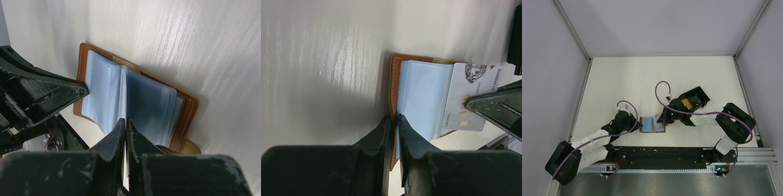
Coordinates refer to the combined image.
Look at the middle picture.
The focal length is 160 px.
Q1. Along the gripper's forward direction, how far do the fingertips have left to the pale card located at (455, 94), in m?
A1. about 0.039m

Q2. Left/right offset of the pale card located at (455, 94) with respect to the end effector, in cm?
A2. right 6.9cm

